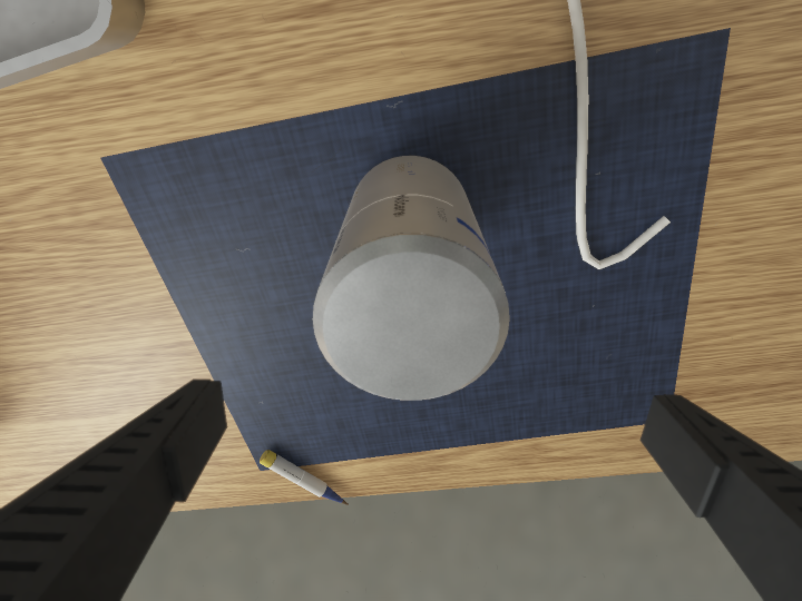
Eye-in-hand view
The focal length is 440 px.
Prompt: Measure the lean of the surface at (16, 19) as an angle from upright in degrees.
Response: 90

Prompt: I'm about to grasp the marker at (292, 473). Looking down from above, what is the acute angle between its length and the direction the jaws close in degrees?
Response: 41

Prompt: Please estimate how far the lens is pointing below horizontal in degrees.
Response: 60

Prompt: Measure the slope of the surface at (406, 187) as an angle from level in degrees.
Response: 90

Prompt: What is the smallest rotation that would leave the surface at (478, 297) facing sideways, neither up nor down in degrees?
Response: 90

